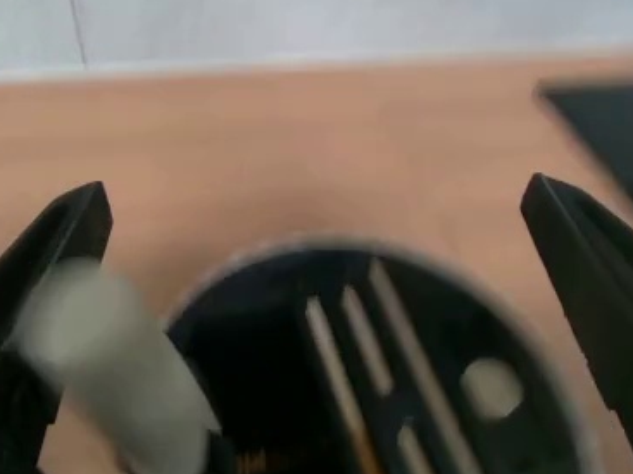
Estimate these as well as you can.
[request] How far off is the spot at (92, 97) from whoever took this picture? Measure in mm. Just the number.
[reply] 545
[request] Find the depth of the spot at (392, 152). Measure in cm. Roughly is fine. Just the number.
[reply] 56
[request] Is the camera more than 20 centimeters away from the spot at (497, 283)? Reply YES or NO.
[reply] YES
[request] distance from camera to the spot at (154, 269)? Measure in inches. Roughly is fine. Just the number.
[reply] 17
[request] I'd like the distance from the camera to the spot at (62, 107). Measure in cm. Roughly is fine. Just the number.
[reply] 53
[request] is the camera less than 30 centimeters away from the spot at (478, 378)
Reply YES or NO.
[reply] YES
